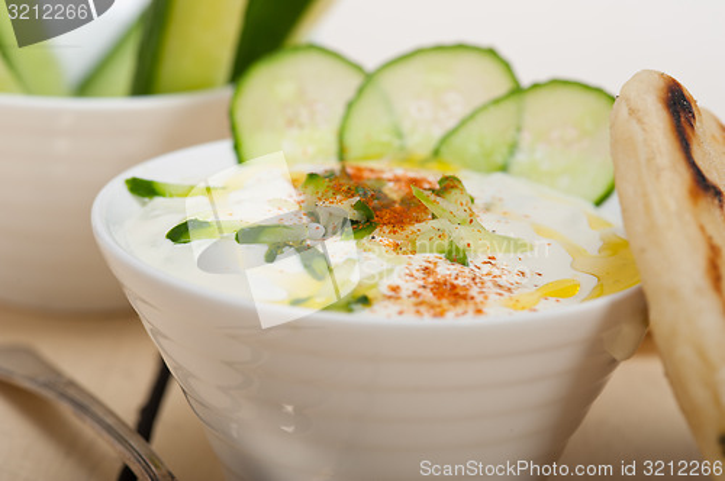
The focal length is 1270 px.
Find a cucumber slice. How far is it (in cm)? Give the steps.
Position in the image: (421, 100)
Edge pixels: (340, 142), (502, 58)
Span in pixels = sqrt((502 - 340)^2 + (142 - 58)^2) = 182 px
True span: about 4.2 cm
Distance from the camera = focal length * true span / span in pixels = 1270 * 4.2 / 182 = 29.3 cm
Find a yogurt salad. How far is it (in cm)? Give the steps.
Position in the image: (399, 189)
Edge pixels: (134, 193), (612, 184)
Span in pixels = sqrt((612 - 134)^2 + (193 - 184)^2) = 478 px
True span: about 9.3 cm
Distance from the camera = focal length * true span / span in pixels = 1270 * 9.3 / 478 = 24.7 cm
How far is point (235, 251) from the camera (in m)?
0.219
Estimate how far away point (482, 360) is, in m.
0.205
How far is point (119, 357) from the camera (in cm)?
29.1
